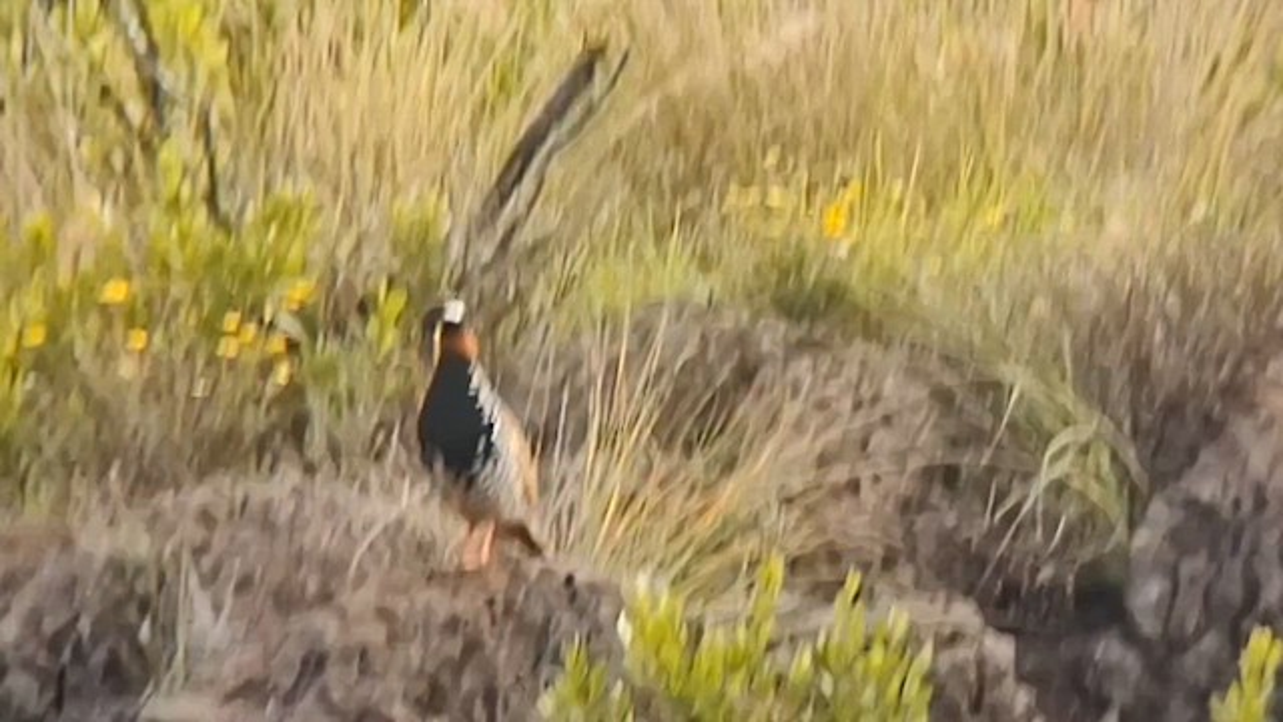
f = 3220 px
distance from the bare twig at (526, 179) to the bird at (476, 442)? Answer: 0.39 m
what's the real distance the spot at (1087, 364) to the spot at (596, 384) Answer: 0.62 m
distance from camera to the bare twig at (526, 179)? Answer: 3.86 m
